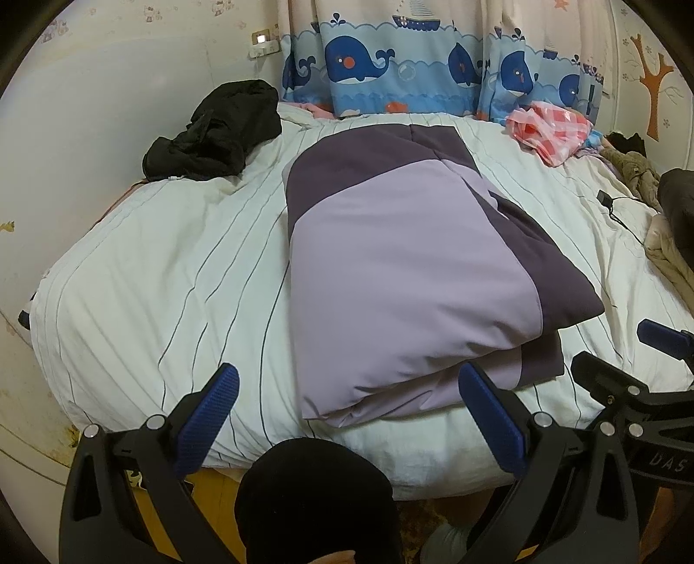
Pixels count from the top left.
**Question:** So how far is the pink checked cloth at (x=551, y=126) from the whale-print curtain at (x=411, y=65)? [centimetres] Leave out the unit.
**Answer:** 66

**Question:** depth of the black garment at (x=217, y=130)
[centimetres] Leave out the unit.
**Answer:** 56

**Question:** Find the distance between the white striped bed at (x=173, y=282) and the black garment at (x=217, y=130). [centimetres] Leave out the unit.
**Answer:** 46

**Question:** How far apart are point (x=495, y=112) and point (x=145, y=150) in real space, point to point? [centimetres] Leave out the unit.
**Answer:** 140

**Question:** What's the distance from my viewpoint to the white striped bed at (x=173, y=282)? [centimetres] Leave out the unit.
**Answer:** 36

